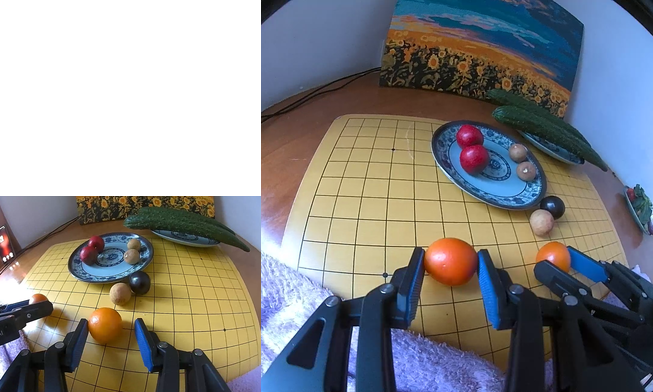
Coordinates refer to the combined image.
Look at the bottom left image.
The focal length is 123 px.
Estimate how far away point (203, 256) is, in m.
0.180
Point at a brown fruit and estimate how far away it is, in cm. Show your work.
Pixel: (120, 293)
Opposite edges: (117, 283), (124, 304)
Apparent size = sqrt((124 - 117)**2 + (304 - 283)**2) = 22 px
Physical size ~ 2.5 cm
Depth = focal length * physical size / apparent size = 123 * 2.5 / 22 = 14.0 cm
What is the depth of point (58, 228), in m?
0.444
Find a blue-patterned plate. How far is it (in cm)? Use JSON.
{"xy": [90, 273], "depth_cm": 19.1}
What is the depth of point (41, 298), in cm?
14.0
